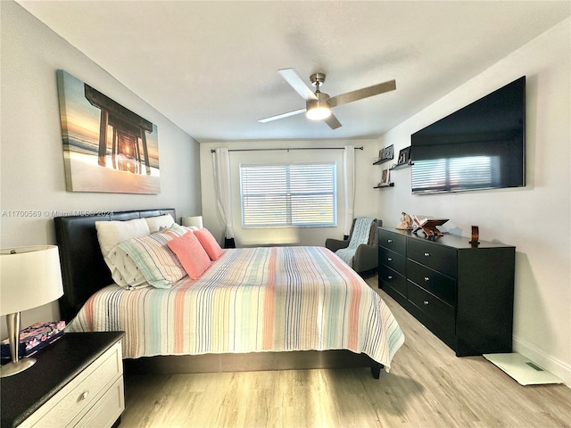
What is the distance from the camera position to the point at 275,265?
2.32 metres

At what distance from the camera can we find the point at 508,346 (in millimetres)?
1977

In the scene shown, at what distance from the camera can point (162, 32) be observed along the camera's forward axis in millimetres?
1573

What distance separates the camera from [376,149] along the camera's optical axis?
4.58 m

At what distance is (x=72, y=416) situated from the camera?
108 cm

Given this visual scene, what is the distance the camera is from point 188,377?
180cm

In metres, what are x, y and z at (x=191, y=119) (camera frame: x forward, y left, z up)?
(3.22, 1.24, 1.25)

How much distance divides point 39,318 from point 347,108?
10.8 feet

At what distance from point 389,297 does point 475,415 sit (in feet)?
5.75

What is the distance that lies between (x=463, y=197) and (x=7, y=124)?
3506 millimetres

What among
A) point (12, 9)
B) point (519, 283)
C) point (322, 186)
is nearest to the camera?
point (12, 9)

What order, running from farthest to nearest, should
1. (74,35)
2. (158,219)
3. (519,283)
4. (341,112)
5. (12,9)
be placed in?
(341,112) > (158,219) > (519,283) > (74,35) > (12,9)

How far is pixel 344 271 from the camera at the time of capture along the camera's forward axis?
2.04 m

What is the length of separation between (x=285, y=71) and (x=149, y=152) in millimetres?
1825

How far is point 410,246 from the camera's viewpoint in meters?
2.62

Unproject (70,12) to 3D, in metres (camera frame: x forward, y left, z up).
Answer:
(1.42, 1.25, 1.17)

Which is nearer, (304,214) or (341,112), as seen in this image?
(341,112)

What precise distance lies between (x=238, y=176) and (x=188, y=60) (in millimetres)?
2778

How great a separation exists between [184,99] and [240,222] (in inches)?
98.3

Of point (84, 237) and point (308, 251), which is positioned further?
point (308, 251)

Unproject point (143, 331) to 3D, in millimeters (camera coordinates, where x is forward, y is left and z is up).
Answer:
(1627, 947, -781)

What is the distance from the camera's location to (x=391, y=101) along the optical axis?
280 centimetres

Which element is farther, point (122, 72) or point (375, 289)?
point (375, 289)
